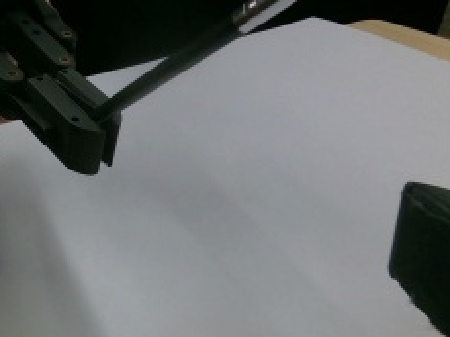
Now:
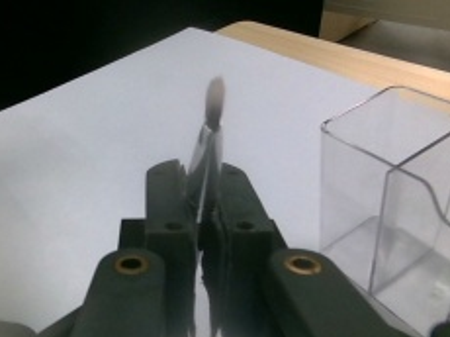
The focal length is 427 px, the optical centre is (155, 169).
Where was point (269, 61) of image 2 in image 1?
[422, 63]
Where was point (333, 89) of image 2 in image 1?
out of view
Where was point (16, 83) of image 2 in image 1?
[103, 55]
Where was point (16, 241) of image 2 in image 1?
[110, 219]
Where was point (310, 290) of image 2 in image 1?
on the gripper
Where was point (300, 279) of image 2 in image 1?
on the gripper
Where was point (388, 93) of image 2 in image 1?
out of view
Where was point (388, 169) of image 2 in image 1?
out of view
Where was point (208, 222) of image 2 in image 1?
on the gripper
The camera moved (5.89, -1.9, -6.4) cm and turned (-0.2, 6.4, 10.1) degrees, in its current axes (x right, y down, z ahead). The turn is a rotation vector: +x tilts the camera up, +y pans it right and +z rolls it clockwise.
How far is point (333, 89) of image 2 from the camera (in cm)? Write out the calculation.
In image 1: out of view, so can't triangulate
Depth ≈ 43.1 cm
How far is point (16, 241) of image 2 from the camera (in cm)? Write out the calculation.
In image 1: (110, 219)
Lens distortion: small
Corrected for the turn = (110, 219) rotated by (0.2, -6.4, -10.1) degrees = (71, 230)
Disparity in x = 71 - 16 = 55 px
Pixels from centre = 71 - 155 = -84 px
Depth = (focal length · move right - pixels from centre · move ahead) / disparity = (427 · 5.89 - (-84) · (-6.4)) / 55 = (2515.03 - 537.6) / 55 = 1977.43 / 55 = 36.0 cm
